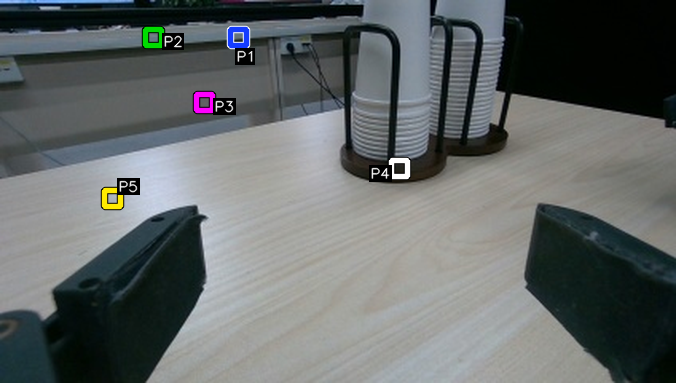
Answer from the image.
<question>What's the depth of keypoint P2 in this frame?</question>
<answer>Keypoint P2 sits about 1.342 metres away.</answer>
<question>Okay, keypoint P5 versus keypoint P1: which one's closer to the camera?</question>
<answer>It's keypoint P5.</answer>
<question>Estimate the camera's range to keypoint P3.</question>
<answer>Maybe 1.564 metres.</answer>
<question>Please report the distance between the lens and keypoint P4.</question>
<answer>I'd say 0.315 metres.</answer>
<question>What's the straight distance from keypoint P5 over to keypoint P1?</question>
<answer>1.397 metres</answer>
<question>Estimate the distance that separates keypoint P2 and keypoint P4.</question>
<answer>Roughly 1.414 metres.</answer>
